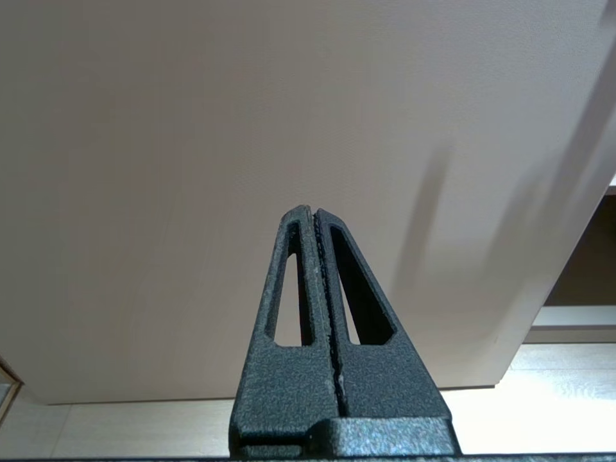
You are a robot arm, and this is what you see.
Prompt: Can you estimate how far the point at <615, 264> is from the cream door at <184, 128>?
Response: 104.8 cm

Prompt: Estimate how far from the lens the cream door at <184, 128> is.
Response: 45.5 cm

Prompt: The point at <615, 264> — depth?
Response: 103.1 cm

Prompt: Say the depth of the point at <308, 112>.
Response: 45.5 cm

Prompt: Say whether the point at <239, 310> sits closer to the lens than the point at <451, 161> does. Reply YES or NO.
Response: NO

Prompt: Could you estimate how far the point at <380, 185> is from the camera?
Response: 52.4 cm

